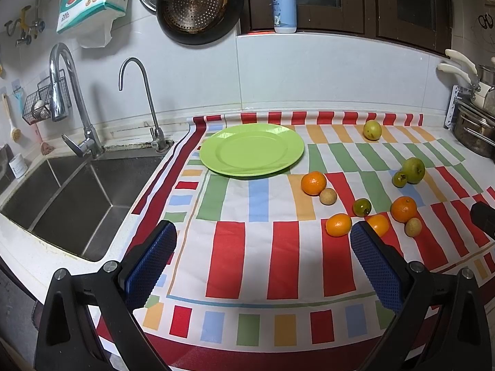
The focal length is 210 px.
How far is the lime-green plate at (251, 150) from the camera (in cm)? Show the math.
Actual size ≈ 21.9 cm
Opposite edges: (200, 151), (303, 148)
Size in the image = √((303 − 200)² + (151 − 148)²) = 103 px
Depth = focal length × actual size / size in the image = 210 × 21.9 / 103 = 44.7 cm
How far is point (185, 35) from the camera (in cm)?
42.7
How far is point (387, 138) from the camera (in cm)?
49.3
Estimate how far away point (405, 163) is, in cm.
33.4
